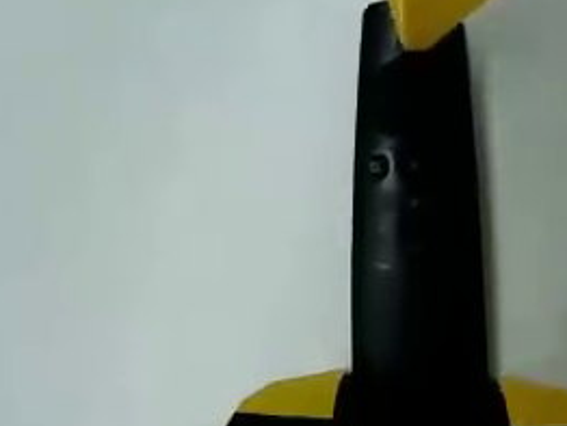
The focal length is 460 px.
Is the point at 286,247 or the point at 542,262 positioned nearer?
the point at 542,262

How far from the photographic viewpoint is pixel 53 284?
0.171m

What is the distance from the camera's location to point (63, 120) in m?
0.193

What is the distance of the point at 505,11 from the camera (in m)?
0.149

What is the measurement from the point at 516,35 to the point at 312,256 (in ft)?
0.360

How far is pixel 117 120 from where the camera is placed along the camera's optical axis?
0.597 feet

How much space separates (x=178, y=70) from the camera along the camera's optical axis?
0.180 meters

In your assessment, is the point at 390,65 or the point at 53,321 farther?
the point at 53,321

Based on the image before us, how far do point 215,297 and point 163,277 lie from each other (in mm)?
21

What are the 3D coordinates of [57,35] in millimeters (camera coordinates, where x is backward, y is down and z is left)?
(-215, -86, 129)

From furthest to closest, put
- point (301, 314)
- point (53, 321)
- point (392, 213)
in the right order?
point (53, 321), point (301, 314), point (392, 213)

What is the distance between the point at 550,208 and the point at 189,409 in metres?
0.135

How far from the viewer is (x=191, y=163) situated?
0.165 meters

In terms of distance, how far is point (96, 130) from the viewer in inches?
7.26

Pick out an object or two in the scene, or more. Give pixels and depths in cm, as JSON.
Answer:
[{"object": "white table", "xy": [100, 135], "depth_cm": 18.3}, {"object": "long black remote", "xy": [416, 241], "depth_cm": 11.4}]

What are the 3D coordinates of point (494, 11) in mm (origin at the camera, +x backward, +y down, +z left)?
(-150, -77, -79)

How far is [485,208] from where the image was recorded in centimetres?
13.2

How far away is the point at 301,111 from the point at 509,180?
7.5 cm
